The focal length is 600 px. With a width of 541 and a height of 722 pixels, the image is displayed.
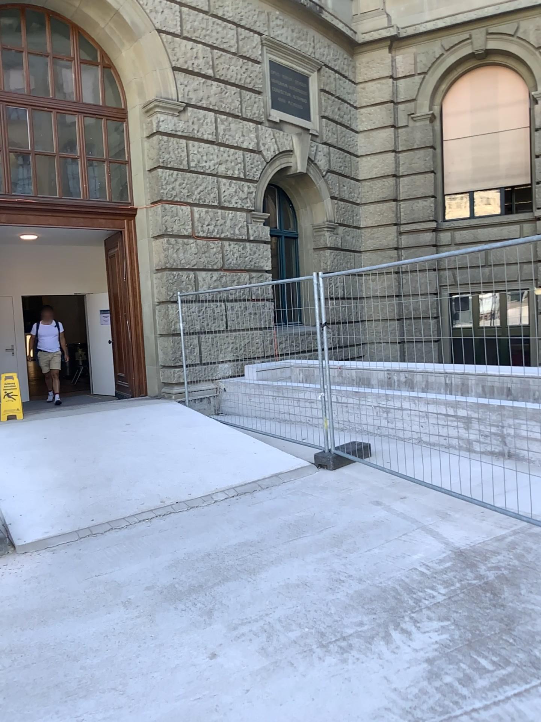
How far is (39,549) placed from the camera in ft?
14.5

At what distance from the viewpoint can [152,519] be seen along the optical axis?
492 cm

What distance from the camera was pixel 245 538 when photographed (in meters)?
4.37

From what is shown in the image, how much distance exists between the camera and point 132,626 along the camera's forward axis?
3.27 m

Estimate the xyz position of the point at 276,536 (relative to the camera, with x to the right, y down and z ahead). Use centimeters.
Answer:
(5, 134, 438)

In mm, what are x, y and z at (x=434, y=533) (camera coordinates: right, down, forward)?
(1160, 1267, 4223)

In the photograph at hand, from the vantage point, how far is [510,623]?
299cm

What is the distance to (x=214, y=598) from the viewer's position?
11.5ft

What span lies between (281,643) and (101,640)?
0.96 meters

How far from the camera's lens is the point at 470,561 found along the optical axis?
3723 millimetres

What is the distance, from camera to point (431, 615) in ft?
10.3

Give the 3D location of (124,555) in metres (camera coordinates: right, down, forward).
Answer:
(-1.03, 1.43, 4.23)

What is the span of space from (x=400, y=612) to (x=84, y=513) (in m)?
2.75

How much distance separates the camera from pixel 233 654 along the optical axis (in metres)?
2.92
